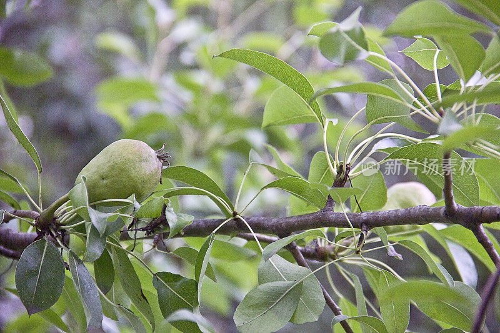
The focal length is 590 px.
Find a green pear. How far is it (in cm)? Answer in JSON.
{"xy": [122, 171], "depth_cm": 35.4}
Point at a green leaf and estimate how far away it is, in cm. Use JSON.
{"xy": [277, 72], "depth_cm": 36.3}
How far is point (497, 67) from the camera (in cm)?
32.1
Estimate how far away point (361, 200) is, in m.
0.416
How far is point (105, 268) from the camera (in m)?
0.373
